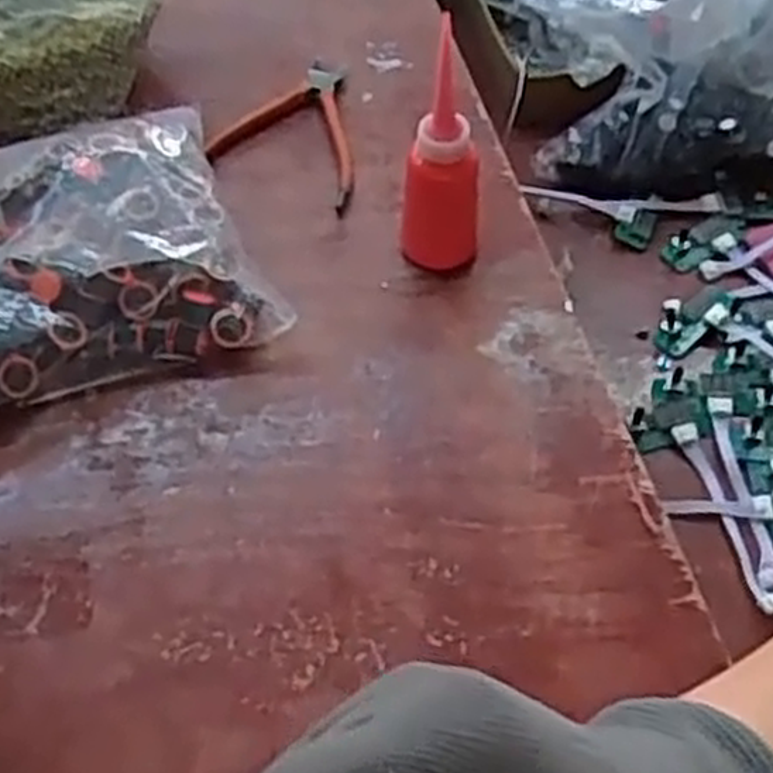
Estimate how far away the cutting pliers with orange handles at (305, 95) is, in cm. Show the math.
Edge pixels: (339, 69), (339, 216)
Physical size ≈ 10.2 cm
Size in pixels = 216 − 69 = 147 px
Focal length ≈ 1110 px
Depth = focal length × physical size / size in pixels = 1110 × 10.2 / 147 = 77.0 cm
